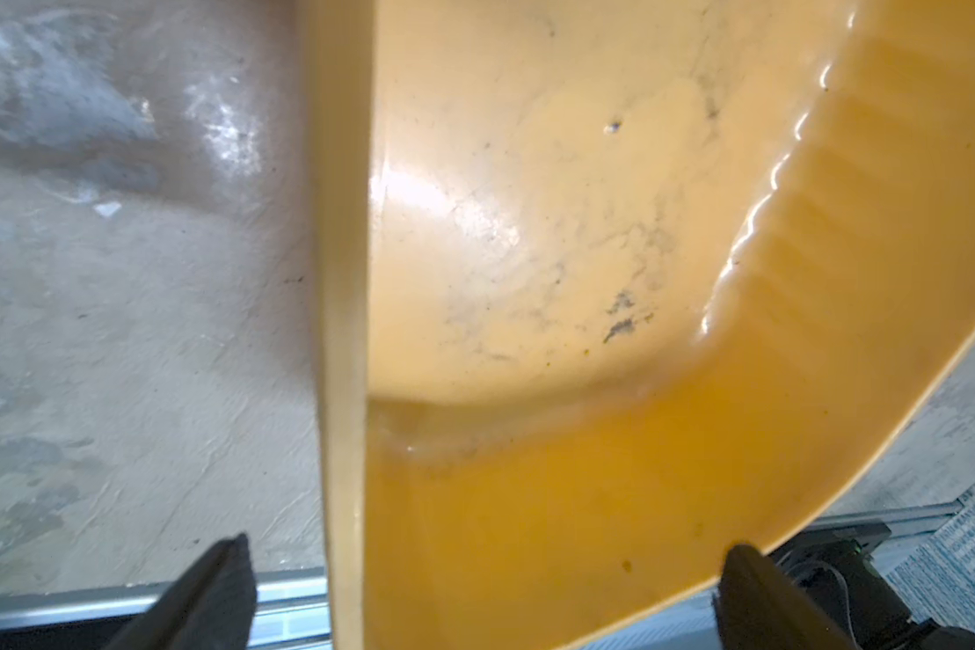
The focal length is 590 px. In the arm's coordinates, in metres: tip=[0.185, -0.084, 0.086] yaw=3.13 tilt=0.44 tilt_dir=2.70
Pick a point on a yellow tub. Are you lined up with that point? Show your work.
Yellow tub: at (756, 15)
Going straight down, the gripper lands at: (385, 288)
Gap right in the image ≈ 0.098 m
Gap up in the image ≈ 0.051 m
Image right, in the arm's axes = (cos(yaw), sin(yaw)) = (cos(3.13), sin(3.13)) = (-1.000, 0.012)
Image up, in the arm's axes = (-sin(yaw), cos(yaw)) = (-0.012, -1.000)
Move = gap right × image right + gap up × image up = 0.098 × (-1.000, 0.012) + 0.051 × (-0.012, -1.000) = (-0.099, -0.050) m
Target = tip + move = (0.185, -0.084) + (-0.099, -0.050) = (0.086, -0.134) m
Length of the move = √((-0.099)² + (-0.050)²) = 0.111 m
Lined up (within 0.02 m)? 0.111 ≥ 0.02, so no
